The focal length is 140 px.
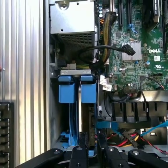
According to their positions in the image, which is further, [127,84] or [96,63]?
[127,84]

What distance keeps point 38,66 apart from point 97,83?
0.748 ft

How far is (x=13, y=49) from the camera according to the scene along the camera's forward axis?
0.38 meters

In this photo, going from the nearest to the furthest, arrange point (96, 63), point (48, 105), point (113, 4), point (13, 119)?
point (48, 105) < point (96, 63) < point (113, 4) < point (13, 119)

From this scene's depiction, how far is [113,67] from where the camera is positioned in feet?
1.09

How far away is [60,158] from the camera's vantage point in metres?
0.09

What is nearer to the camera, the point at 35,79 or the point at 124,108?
the point at 124,108

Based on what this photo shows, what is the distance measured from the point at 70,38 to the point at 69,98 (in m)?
0.09

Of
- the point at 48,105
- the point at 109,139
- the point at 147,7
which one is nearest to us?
the point at 48,105

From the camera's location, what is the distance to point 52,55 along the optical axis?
0.21 m

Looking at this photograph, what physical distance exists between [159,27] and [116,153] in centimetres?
33.8

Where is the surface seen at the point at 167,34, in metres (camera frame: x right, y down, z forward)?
(0.187, -0.111, 0.313)

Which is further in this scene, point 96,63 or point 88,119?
point 96,63

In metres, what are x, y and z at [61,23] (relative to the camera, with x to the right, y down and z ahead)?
(-0.032, -0.086, 0.194)

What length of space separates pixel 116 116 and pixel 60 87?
121mm

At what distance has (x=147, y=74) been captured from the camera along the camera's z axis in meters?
0.33

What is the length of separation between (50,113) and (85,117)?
5.0cm

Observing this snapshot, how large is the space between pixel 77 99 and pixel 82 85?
0.02 meters

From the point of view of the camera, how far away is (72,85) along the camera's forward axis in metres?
0.20

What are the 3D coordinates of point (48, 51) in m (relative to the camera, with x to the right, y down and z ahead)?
(-0.049, -0.046, 0.191)

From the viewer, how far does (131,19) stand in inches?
12.94

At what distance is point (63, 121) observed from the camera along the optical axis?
25.2 cm

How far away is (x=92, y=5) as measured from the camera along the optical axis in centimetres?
19.2
